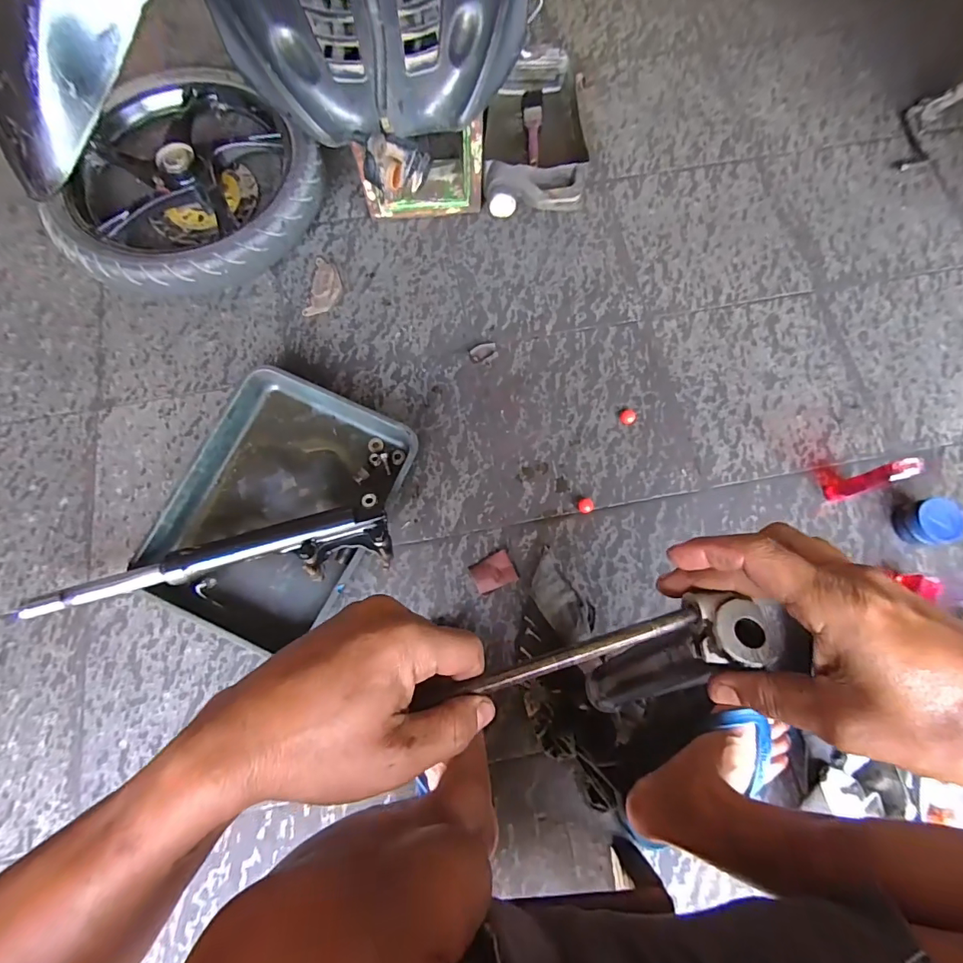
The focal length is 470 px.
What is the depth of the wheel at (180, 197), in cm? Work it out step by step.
Endpoints: (239, 75), (99, 281)
Actual span: about 41.9 cm
Apparent span = sqrt((239 - 99)^2 + (281 - 75)^2) = 249 px
Depth = focal length * actual span / apparent span = 470 * 41.9 / 249 = 79.1 cm
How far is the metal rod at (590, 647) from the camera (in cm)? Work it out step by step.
Endpoints: (452, 696), (697, 614)
Actual span: about 13.9 cm
Apparent span = sqrt((697 - 452)^2 + (696 - 614)^2) = 258 px
Depth = focal length * actual span / apparent span = 470 * 13.9 / 258 = 25.3 cm
